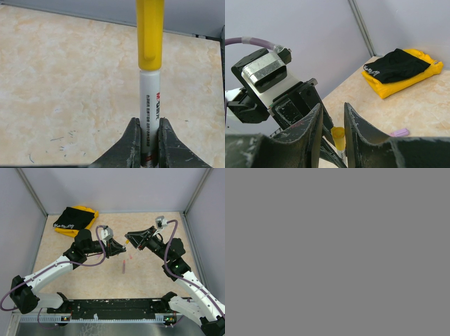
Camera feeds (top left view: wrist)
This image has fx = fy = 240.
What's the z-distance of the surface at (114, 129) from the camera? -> Approximately 47.9 cm.
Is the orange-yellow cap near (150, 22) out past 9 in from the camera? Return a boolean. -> False
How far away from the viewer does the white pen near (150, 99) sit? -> Roughly 11.4 cm.
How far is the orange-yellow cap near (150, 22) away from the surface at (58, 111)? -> Around 43.9 cm.
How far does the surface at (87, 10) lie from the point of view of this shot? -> I'd estimate 77.1 cm.
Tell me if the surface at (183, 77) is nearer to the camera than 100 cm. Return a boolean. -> True
